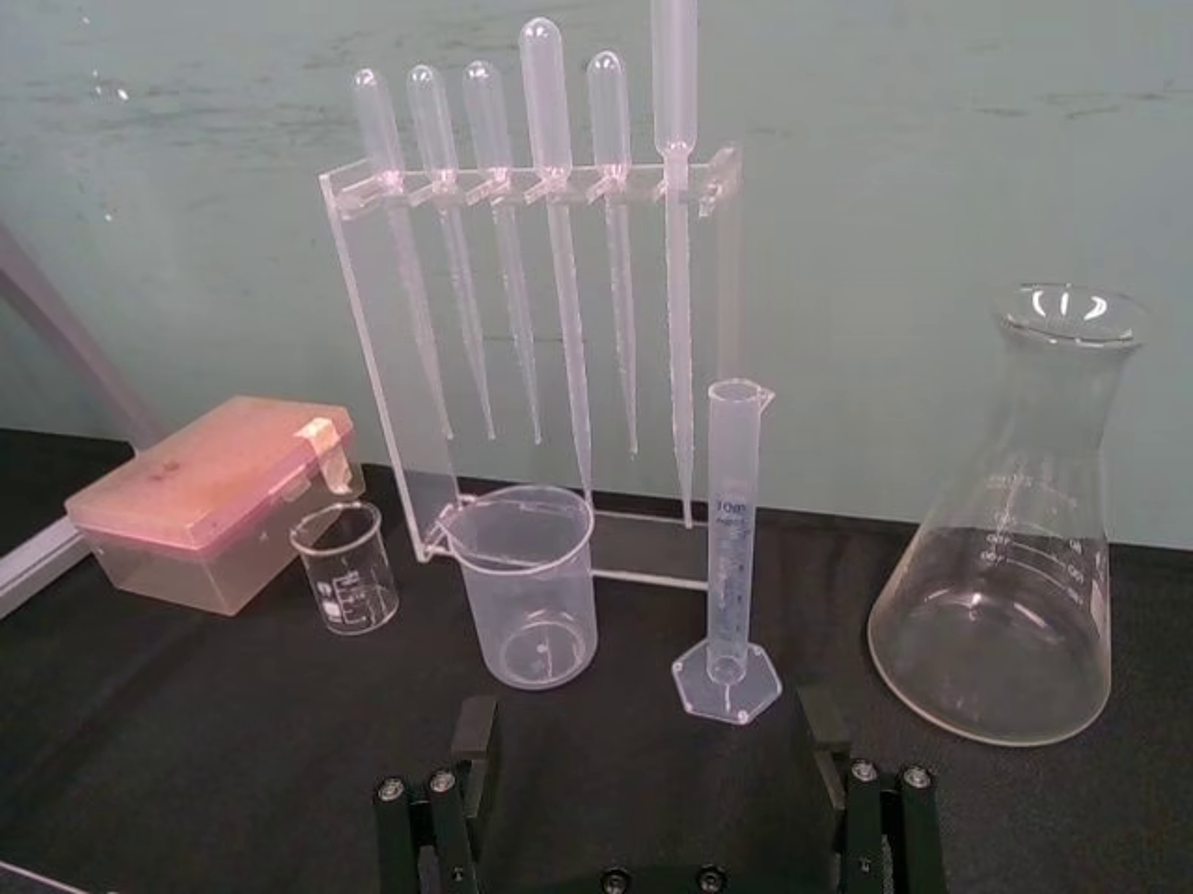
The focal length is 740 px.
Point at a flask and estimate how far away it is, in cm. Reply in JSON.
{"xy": [1000, 596], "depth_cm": 26.4}
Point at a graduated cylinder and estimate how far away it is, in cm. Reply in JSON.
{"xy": [733, 541], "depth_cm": 25.2}
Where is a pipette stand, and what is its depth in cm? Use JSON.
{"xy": [412, 345], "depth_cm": 33.1}
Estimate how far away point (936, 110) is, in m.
0.479
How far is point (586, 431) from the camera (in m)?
0.340
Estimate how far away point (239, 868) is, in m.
0.246
